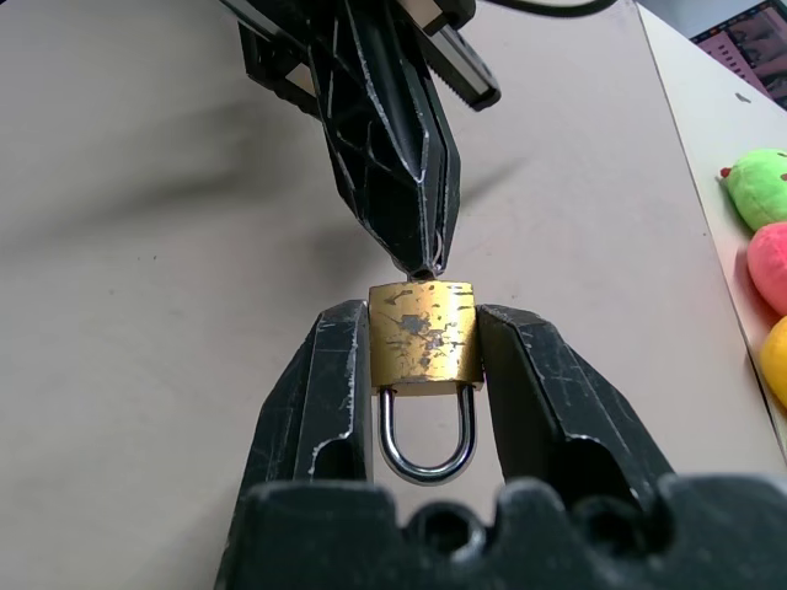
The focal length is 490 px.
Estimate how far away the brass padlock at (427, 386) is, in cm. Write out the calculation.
Actual size ≈ 4.0 cm
Edges: (420, 282), (434, 484)
Size in the image = sqrt((434 - 420)^2 + (484 - 282)^2) = 202 px
Depth = focal length * actual size / size in the image = 490 * 4.0 / 202 = 9.7 cm
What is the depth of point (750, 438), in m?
0.260
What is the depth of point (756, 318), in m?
0.318
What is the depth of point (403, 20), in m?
0.134
